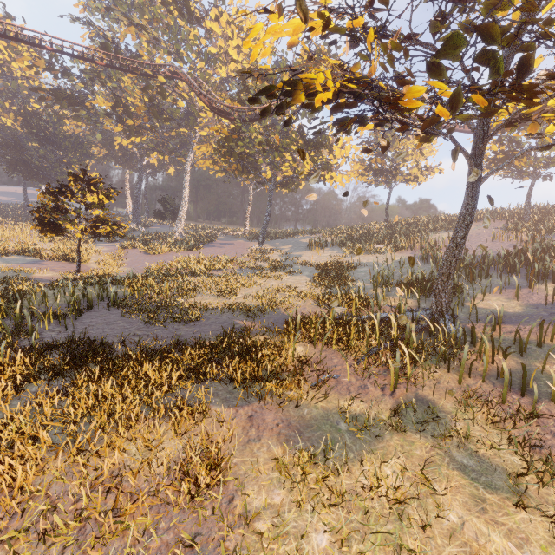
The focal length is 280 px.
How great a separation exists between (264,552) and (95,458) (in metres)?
3.47

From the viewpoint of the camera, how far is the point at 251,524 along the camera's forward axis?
13.2 feet

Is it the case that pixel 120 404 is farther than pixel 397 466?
Yes

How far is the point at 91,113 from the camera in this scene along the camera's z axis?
41.6m

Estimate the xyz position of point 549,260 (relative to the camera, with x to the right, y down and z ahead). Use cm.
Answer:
(1329, -83, 1356)

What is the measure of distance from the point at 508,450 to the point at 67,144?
6258cm

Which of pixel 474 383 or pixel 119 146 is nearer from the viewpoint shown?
pixel 474 383

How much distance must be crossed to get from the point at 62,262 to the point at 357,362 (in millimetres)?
26984

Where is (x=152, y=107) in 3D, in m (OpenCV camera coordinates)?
(-16.33, -22.09, 36.16)

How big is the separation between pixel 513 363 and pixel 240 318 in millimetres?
9023

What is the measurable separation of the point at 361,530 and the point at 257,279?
1533 cm

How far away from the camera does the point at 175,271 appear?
1994 cm

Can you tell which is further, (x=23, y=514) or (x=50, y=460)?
(x=50, y=460)

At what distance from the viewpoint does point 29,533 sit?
13.3ft

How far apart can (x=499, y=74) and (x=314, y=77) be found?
363cm

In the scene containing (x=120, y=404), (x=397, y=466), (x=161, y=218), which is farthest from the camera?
(x=161, y=218)

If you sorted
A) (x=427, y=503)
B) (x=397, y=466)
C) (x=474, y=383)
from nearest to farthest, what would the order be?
(x=427, y=503), (x=397, y=466), (x=474, y=383)

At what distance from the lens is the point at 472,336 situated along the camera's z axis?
337 inches

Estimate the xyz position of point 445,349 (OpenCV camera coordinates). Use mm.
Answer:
(4597, 1984, 7602)

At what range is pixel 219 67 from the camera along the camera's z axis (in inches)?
1497

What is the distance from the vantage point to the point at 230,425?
5.88 m

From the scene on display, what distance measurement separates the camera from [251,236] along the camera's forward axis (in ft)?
139

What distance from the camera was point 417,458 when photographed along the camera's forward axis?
498 centimetres
